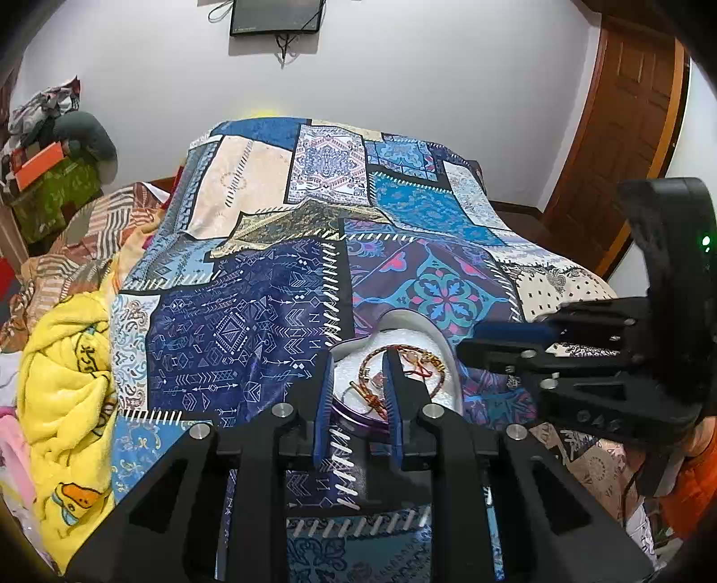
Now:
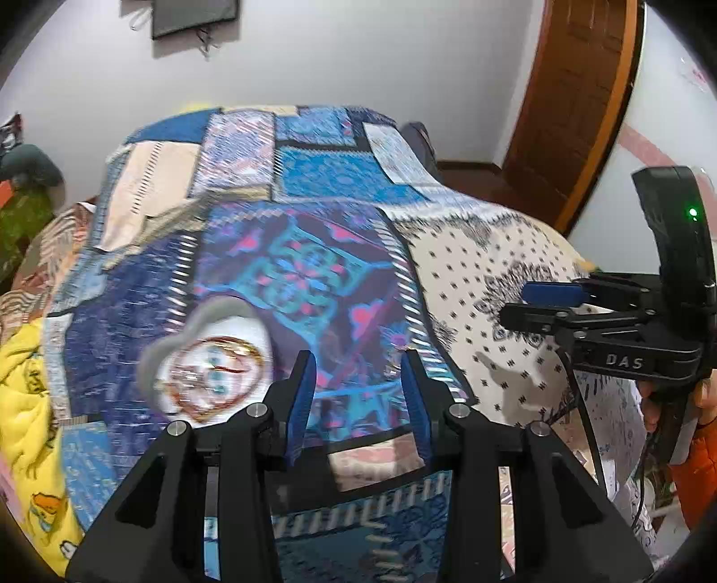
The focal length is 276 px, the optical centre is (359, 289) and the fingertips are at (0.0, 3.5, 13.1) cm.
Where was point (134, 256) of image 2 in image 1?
[260, 251]
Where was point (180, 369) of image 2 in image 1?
[370, 372]
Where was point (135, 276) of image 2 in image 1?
[274, 274]
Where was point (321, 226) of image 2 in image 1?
[452, 259]
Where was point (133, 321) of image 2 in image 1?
[279, 320]
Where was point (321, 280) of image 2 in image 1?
[463, 306]
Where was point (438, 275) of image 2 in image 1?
[535, 313]
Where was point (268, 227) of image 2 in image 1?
[407, 251]
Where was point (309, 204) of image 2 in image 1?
[431, 236]
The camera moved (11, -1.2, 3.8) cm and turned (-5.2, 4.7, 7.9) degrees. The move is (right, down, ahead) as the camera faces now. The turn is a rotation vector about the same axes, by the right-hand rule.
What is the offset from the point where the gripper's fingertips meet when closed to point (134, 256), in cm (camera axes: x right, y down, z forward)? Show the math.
In image 1: (260, 251)
Lens distortion: too large to triangulate
Estimated depth ≈ 21.7 cm
Right of the camera ≈ -23.8 cm
Down from the camera ≈ -3.5 cm
From the fingertips = (right, down, depth) − fingertips = (-23.8, -3.5, 21.7) − (0.0, 3.5, 13.1) = (-23.8, -7.0, 8.6) cm
Is that point where the fingertips would close? no
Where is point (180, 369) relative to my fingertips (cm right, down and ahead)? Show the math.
In image 1: (370, 372)
Lens distortion: too large to triangulate
Estimated depth ≈ 14.2 cm
Right of the camera ≈ -11.3 cm
Down from the camera ≈ 5.1 cm
From the fingertips = (right, down, depth) − fingertips = (-11.3, 5.1, 14.2) − (0.0, 3.5, 13.1) = (-11.3, 1.6, 1.1) cm
Is that point where the fingertips would close? no
